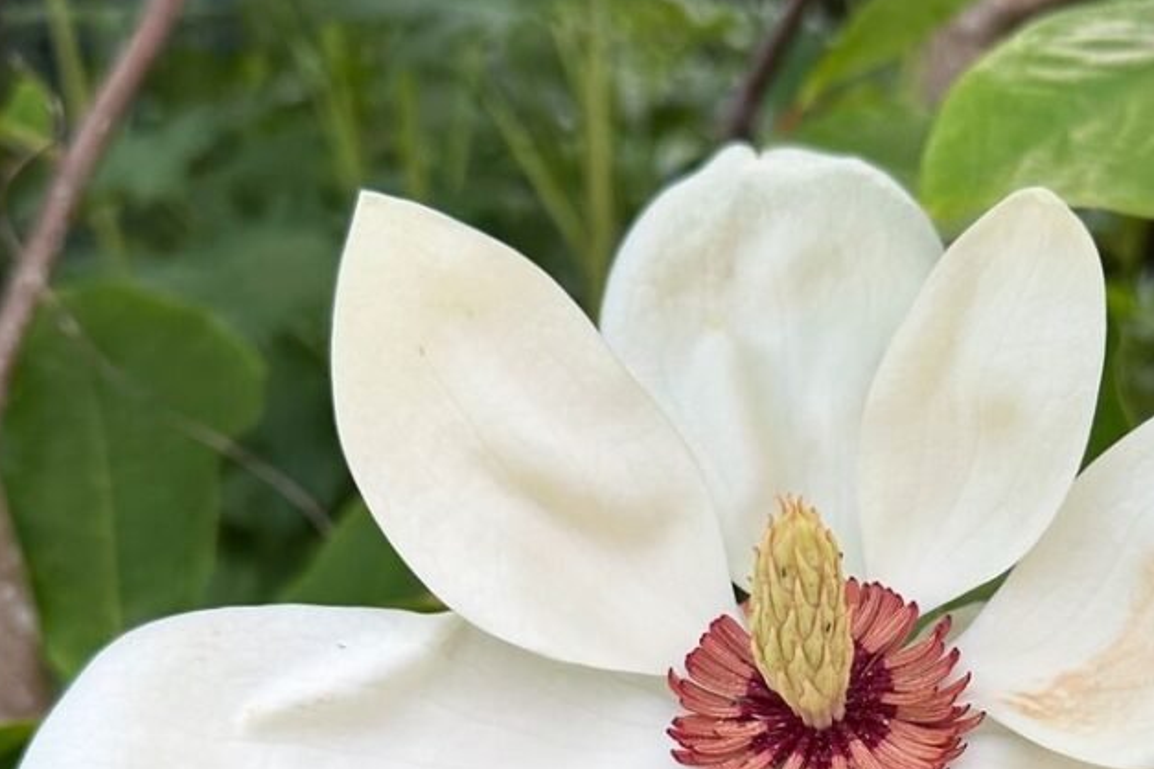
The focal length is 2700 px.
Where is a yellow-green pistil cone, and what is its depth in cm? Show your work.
Pixel: (801, 615)
Edge pixels: (788, 497), (814, 725)
Apparent size = sqrt((814 - 788)^2 + (725 - 497)^2) = 229 px
Real size ≈ 2.6 cm
Distance from the camera = focal length * real size / apparent size = 2700 * 2.6 / 229 = 30.7 cm
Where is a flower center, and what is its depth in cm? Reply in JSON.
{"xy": [819, 690], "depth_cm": 31.1}
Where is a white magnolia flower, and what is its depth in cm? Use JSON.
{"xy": [1007, 736], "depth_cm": 31.0}
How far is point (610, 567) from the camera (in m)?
0.316
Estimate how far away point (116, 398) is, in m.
0.403
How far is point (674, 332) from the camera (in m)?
0.324
